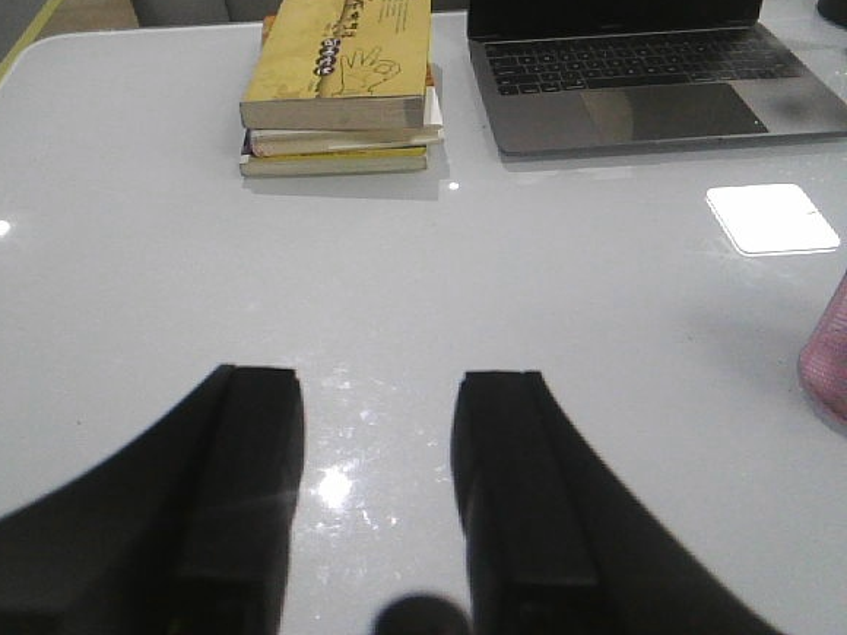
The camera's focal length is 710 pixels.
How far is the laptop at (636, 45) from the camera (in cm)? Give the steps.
Physical size ≈ 30.3 cm
Edge pixels: (469, 45), (783, 45)
Size in pixels = 783 - 469 = 314 px
Distance = focal length · physical size / size in pixels = 710 · 30.3 / 314 = 68.5 cm
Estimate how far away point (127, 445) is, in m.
0.088
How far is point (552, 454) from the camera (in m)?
0.093
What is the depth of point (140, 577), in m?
0.070
